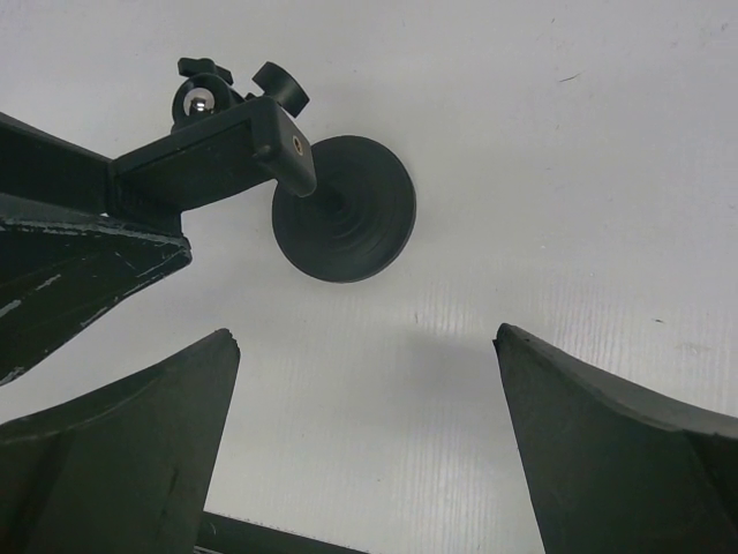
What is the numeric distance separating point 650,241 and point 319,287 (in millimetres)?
229

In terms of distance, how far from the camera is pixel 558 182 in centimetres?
30.7

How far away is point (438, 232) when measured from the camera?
1.066ft

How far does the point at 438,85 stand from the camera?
1.104 ft

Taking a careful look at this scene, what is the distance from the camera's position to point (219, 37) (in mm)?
394

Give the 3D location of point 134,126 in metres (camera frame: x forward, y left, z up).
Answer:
(0.409, 0.216, 0.144)

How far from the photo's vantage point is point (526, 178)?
0.313 metres

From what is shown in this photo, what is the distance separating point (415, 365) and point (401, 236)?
92 mm

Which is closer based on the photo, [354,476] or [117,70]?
[354,476]

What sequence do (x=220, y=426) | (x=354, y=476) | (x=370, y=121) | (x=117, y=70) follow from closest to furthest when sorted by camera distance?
(x=220, y=426) → (x=354, y=476) → (x=370, y=121) → (x=117, y=70)

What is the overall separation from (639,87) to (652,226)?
96mm

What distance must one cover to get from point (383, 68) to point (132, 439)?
336 mm

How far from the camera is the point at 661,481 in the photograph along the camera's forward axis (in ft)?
0.217

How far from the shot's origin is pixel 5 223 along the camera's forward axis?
0.395 ft

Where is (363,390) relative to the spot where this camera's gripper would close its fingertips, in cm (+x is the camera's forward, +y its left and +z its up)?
(17.8, 0.3, -6.1)

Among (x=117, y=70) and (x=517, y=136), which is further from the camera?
(x=117, y=70)

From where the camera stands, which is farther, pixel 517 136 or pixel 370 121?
pixel 370 121

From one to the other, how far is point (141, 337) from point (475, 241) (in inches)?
11.36

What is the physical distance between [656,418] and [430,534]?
0.905 feet

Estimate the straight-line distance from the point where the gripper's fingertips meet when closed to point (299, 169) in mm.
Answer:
64

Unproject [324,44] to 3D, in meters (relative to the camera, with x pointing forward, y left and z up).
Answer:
(0.366, 0.037, 0.195)

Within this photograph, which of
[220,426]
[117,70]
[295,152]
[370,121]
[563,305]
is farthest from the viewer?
[117,70]

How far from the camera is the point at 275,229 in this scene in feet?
1.148

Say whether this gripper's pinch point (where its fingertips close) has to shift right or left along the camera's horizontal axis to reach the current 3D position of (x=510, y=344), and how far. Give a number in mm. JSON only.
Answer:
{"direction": "right", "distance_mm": 44}

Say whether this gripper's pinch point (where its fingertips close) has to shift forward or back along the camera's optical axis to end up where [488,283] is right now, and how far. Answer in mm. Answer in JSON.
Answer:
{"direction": "forward", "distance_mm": 163}

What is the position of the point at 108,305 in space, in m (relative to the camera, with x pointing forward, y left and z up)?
(0.162, 0.095, -0.008)

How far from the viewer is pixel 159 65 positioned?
1.341 feet
